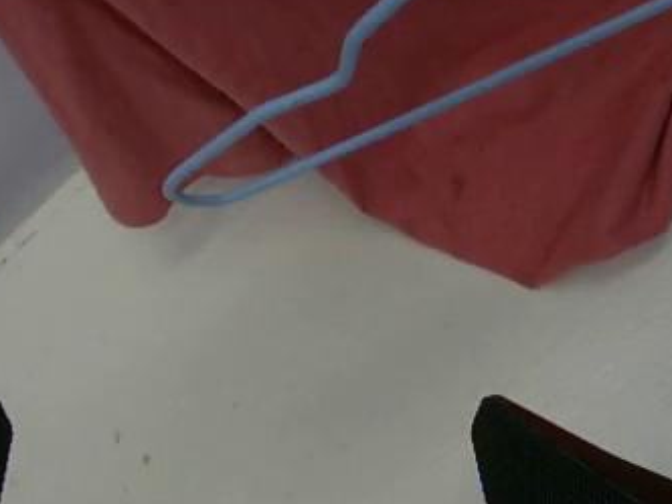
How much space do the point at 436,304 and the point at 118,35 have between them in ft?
0.738

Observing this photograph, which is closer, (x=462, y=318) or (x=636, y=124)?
(x=636, y=124)

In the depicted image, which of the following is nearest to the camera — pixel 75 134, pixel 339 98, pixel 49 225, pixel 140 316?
pixel 75 134

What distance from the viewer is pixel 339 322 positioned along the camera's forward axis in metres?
0.474

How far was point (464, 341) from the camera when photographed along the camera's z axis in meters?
0.448

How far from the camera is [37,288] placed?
1.828ft

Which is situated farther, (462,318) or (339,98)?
(462,318)

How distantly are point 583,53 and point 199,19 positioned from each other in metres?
0.218

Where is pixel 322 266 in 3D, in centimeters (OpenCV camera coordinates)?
(-0.9, 0.9, 48.8)

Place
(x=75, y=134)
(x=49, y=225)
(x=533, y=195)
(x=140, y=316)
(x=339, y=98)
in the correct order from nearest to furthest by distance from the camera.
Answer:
(x=75, y=134) < (x=339, y=98) < (x=533, y=195) < (x=140, y=316) < (x=49, y=225)

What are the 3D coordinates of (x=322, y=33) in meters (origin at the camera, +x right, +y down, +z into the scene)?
(-0.007, -0.105, 0.394)

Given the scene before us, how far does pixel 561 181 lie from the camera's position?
0.442 m

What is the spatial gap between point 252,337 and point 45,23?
23.3 centimetres

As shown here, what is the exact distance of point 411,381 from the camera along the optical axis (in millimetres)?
451

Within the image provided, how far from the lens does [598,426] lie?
41.4cm

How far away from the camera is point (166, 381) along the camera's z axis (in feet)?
1.649

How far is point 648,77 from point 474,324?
0.497 ft

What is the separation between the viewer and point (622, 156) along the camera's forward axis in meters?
0.407

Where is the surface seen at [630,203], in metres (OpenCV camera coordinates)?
(0.141, -0.023, 0.404)

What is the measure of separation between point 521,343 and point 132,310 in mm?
251

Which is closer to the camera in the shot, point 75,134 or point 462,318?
point 75,134

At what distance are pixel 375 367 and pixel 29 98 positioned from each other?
299 mm

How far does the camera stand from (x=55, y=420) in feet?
1.715
